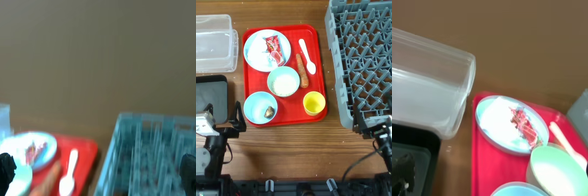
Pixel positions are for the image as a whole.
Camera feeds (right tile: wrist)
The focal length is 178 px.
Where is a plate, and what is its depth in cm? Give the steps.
Position in the image: (497, 117)
Edges: (478, 102), (536, 144)
Size in the image = sqrt((536 - 478)**2 + (144 - 102)**2) = 72 px
Actual size ~ 16.7 cm
Depth = focal length * actual size / size in the image = 178 * 16.7 / 72 = 41.3 cm
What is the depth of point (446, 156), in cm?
30.3
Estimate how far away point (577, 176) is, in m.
0.325
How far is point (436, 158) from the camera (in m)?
0.258
